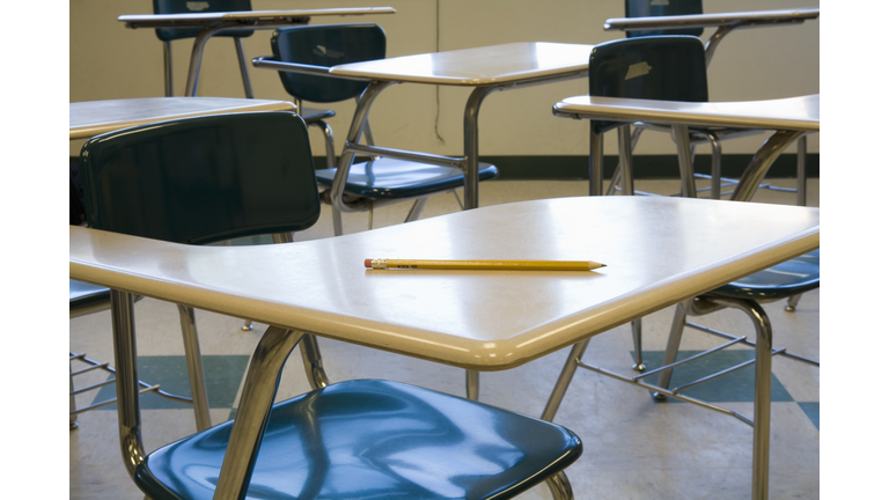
(1) What's the additional depth of pixel (660, 72) compared with the yellow pencil at pixel (480, 264)? Use a full sentence.
Solution: Depth-wise, pixel (660, 72) exceeds the yellow pencil at pixel (480, 264) by 1.28 meters.
(2) What's the range from the camera to the blue plastic chair seat at pixel (401, 179)? Use a full sentence.
Solution: The blue plastic chair seat at pixel (401, 179) appears at a camera distance of 2.68 meters.
(3) How far back is pixel (220, 372) relative to pixel (169, 211), as seen by the camera? Use a full sentence.
Solution: The depth of pixel (220, 372) minus the depth of pixel (169, 211) comes out to 0.98 meters.
(4) Work out how far pixel (195, 155) is from the camera's viewpoint. Use a full sentence.
Solution: The depth of pixel (195, 155) is 1.58 meters.
